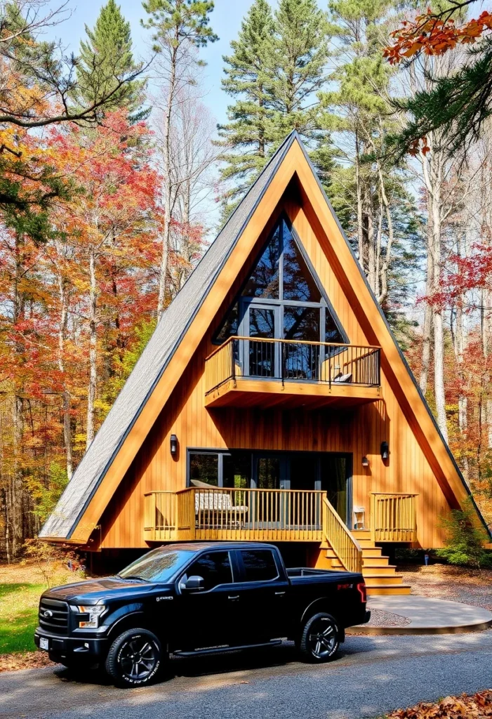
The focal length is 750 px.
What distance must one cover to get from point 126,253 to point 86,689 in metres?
26.3

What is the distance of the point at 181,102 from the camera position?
34344 millimetres

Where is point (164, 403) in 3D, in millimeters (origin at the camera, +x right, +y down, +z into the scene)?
(-1948, 1049, 17953)

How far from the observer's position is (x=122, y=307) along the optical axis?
1437 inches

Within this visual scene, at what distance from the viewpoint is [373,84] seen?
110 ft

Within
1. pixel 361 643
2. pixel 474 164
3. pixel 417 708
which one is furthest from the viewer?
pixel 474 164

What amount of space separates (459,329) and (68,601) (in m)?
35.9

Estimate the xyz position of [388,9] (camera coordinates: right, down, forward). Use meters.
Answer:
(6.95, -17.06, 36.59)

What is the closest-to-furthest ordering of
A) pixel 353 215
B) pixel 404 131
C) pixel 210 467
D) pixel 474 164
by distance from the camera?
pixel 404 131 → pixel 210 467 → pixel 474 164 → pixel 353 215

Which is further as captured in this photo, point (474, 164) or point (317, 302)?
point (474, 164)

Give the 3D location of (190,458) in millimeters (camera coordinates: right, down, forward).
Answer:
(-1396, 2482, 18891)

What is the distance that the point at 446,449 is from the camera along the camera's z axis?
19.7 meters

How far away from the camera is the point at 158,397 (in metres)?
17.9

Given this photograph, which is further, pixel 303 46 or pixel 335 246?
pixel 303 46

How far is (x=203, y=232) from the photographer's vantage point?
139ft

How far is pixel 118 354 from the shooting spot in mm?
35969

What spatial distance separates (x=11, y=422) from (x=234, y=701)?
2913 centimetres

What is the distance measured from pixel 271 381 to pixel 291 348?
252cm

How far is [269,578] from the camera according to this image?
34.6 feet

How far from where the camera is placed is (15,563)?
2941 centimetres

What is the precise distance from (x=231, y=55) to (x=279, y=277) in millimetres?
31701

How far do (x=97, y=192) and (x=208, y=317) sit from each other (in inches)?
637

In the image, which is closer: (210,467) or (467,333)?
(210,467)
